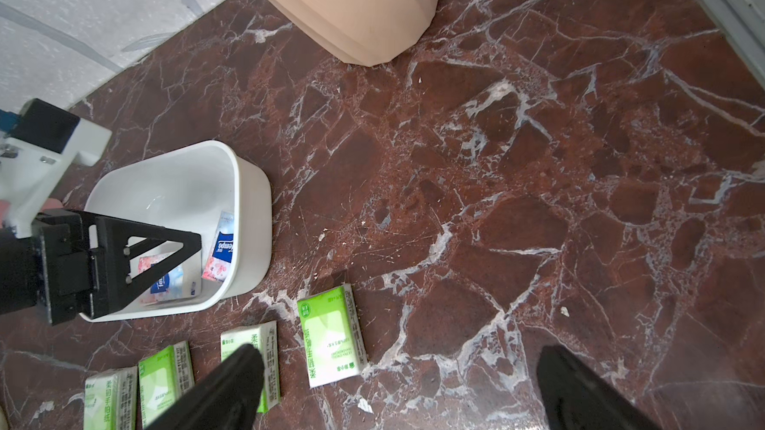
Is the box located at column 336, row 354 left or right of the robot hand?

left

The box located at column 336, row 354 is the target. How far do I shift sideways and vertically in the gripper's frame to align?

left: 5.9cm and down: 15.6cm

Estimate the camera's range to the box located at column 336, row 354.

26.5cm

